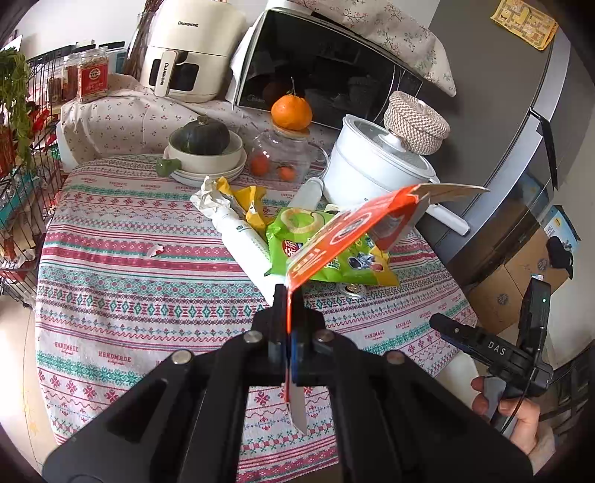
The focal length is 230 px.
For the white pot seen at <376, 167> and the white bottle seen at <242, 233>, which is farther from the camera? the white pot
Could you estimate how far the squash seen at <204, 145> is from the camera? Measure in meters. approx. 0.365 meters
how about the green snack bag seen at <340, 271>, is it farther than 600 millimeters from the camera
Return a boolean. false
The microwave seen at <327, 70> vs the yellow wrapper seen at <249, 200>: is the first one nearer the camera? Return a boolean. false
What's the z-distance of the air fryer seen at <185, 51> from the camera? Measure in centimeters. approx. 35.8 centimeters
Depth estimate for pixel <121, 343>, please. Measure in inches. approx. 7.2 inches
